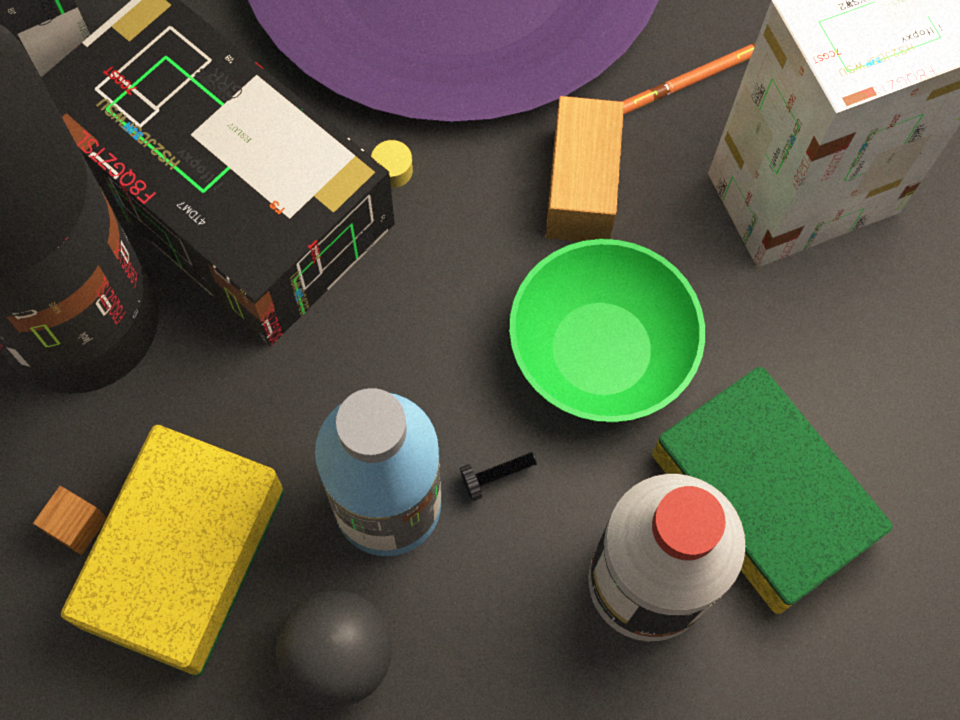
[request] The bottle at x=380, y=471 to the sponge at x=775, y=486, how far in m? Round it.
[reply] 0.22 metres
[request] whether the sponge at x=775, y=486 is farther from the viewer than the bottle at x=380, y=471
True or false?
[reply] true
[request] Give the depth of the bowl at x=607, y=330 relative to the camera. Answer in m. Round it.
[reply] Estimated at 0.75 metres.
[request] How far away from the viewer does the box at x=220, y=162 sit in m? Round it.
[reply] 0.72 metres from the camera.
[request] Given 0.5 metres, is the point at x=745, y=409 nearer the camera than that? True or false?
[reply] false
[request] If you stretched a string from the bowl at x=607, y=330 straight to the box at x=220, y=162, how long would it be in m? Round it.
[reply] It comes to 0.23 metres.
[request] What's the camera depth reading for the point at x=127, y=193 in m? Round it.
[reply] About 0.71 metres from the camera.
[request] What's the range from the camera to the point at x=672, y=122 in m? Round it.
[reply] Close to 0.80 metres.
